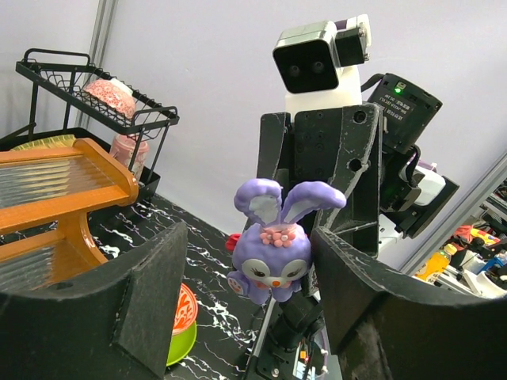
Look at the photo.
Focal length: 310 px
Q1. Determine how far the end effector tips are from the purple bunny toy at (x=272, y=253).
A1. 2.5 cm.

